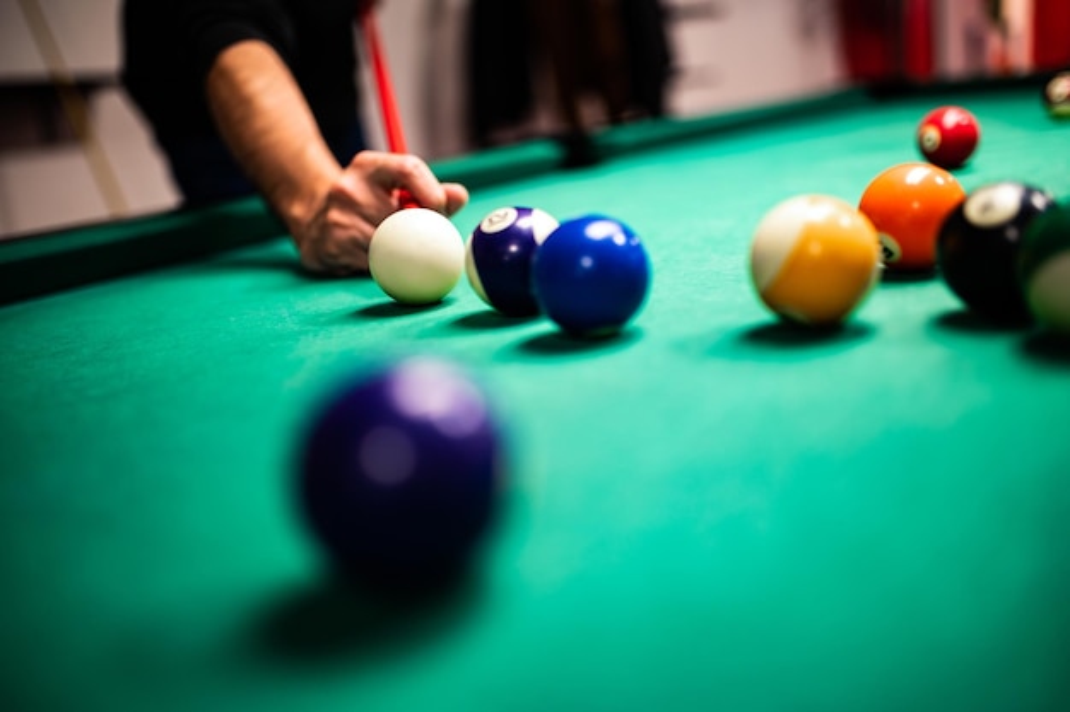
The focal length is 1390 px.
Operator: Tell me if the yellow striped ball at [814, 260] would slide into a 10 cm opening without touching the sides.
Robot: yes
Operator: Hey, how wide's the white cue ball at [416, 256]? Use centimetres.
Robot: 5.0 cm
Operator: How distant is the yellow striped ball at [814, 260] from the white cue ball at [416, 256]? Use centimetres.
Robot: 21.6 cm
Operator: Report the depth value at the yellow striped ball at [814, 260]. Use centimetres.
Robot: 59.2 cm
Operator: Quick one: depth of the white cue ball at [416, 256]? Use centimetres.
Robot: 71.1 cm
